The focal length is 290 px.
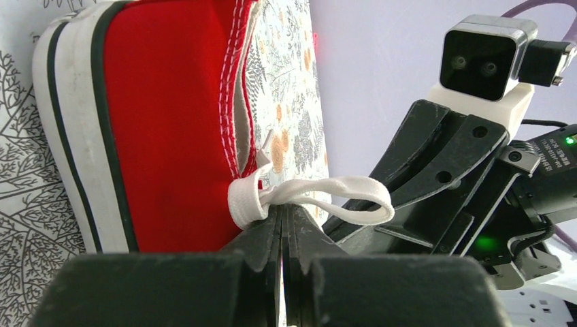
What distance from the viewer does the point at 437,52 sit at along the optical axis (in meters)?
0.62

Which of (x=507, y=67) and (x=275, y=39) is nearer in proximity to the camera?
(x=507, y=67)

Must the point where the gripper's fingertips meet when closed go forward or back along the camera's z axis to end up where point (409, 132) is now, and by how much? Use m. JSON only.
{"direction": "forward", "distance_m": 0.027}

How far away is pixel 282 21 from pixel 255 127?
20.6cm

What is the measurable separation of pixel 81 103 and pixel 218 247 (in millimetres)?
66

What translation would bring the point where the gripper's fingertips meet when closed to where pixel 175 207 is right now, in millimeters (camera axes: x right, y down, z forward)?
(-38, -4, -47)

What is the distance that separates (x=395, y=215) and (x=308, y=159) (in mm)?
363

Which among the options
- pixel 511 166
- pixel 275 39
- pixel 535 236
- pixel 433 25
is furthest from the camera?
pixel 433 25

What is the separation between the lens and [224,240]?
10.8 cm

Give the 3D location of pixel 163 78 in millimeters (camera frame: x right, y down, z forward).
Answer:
(-41, -29, 95)

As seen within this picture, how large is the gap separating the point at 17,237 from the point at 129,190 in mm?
36

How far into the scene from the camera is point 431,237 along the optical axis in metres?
0.17

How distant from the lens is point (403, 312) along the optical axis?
0.03 m

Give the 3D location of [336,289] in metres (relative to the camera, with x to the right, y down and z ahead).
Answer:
(0.005, 0.013, 0.031)

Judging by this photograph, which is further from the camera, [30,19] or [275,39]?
[275,39]

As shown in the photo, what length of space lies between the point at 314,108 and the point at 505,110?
0.45 m

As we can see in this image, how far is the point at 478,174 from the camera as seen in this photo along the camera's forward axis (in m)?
0.16

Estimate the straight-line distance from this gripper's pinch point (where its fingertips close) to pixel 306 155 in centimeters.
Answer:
35.9

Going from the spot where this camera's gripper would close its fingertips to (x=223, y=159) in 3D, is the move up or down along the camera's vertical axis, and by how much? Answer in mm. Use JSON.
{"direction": "up", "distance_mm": 21}

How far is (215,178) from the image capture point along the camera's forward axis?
103mm

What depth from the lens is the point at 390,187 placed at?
15.9 cm

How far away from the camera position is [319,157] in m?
0.63

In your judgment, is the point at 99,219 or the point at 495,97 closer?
the point at 99,219

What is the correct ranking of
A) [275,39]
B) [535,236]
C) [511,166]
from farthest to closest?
[275,39]
[535,236]
[511,166]

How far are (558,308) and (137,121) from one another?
531mm

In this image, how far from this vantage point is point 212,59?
98mm

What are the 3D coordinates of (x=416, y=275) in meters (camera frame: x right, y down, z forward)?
(0.014, 0.012, 0.032)
